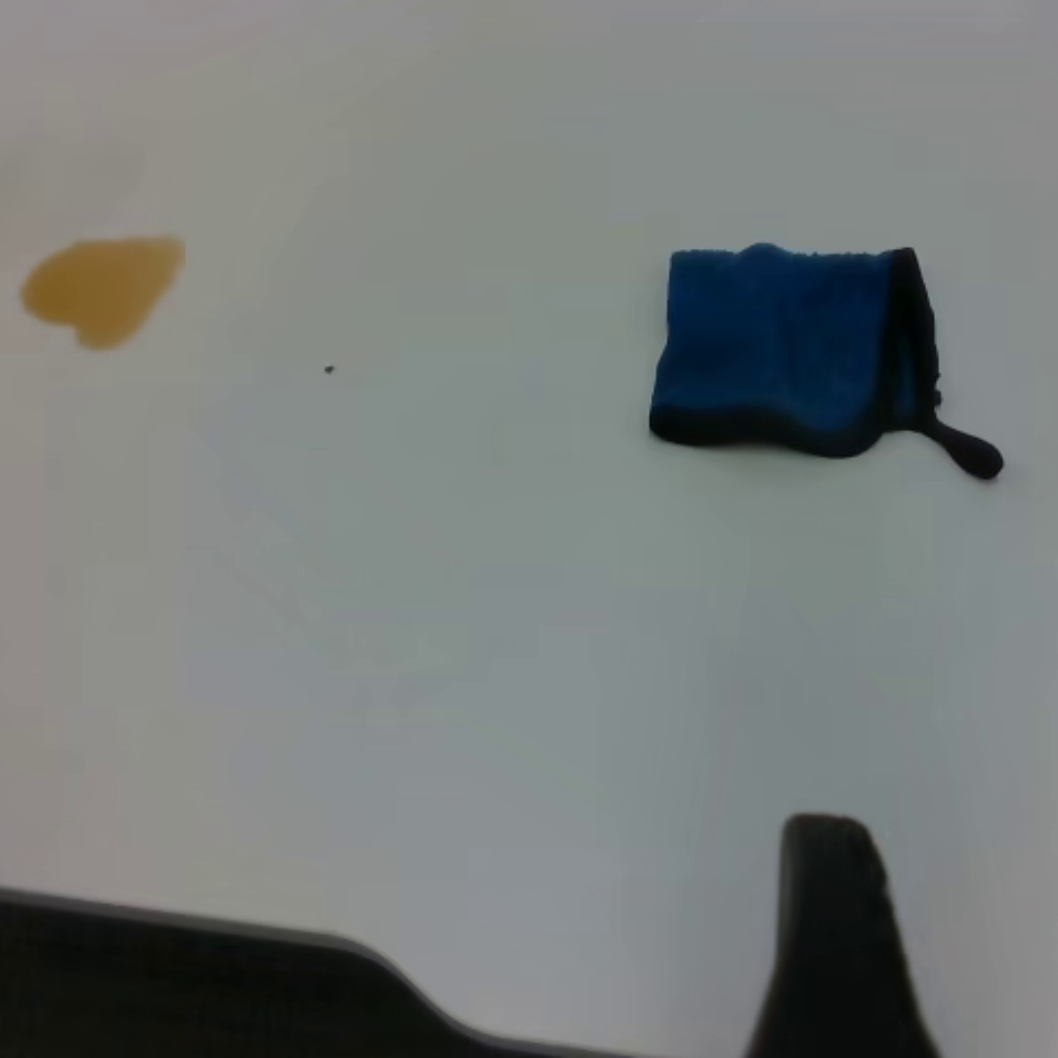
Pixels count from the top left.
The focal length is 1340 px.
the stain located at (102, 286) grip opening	6.4 cm
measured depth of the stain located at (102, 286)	62.1 cm
